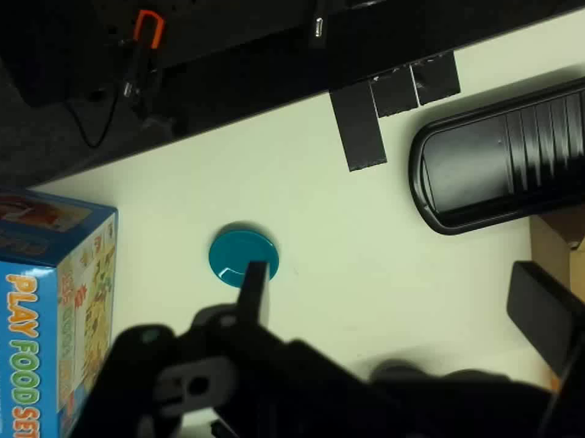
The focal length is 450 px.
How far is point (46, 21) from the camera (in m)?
0.574
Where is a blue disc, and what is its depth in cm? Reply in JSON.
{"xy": [242, 247], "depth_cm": 62.3}
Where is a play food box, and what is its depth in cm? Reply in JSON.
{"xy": [13, 247], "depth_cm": 50.0}
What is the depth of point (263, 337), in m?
0.107
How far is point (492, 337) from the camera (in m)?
0.678
